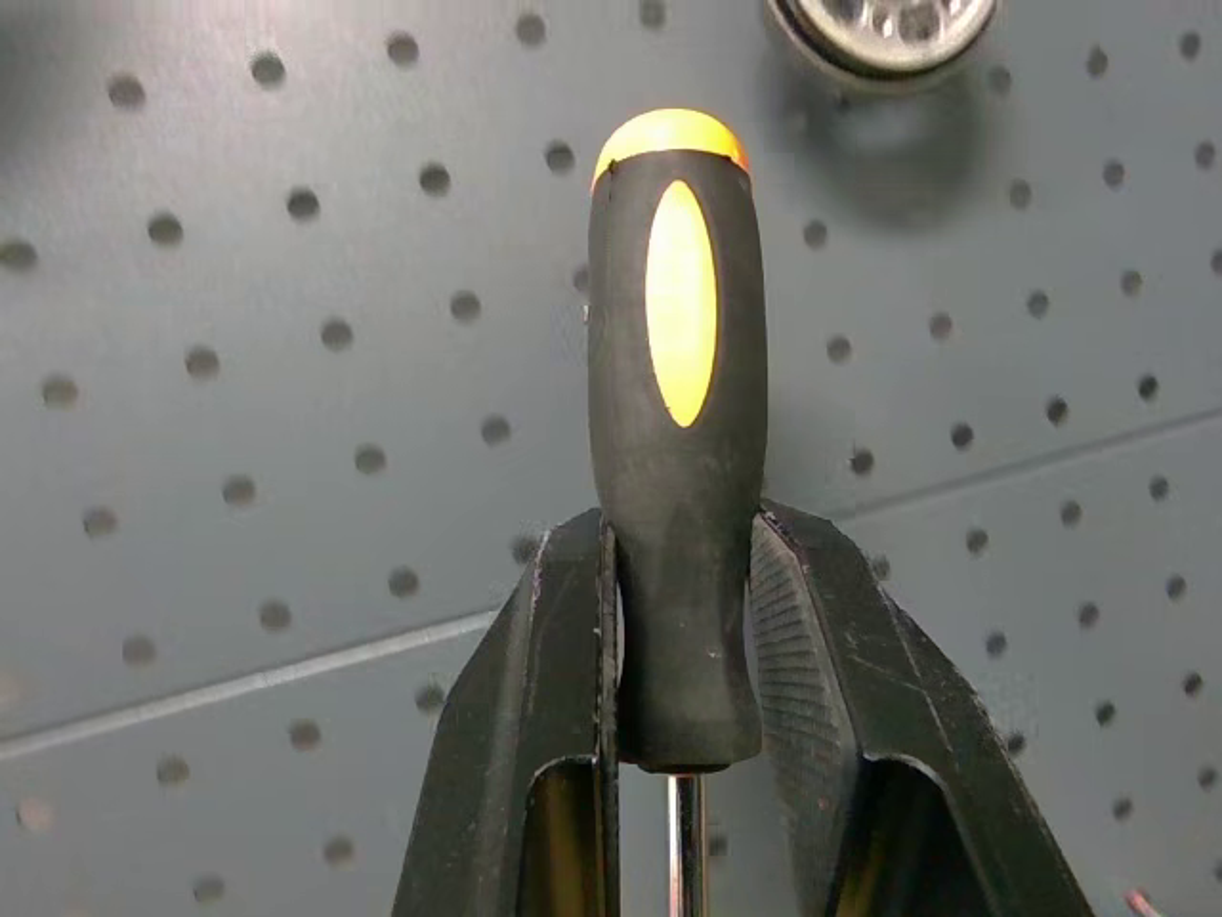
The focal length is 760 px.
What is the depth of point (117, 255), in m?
0.16
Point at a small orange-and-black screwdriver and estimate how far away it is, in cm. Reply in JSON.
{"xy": [673, 363], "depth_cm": 9.3}
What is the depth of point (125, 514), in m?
0.16
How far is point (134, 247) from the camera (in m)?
0.16
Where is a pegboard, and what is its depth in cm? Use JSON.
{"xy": [287, 478], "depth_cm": 16.7}
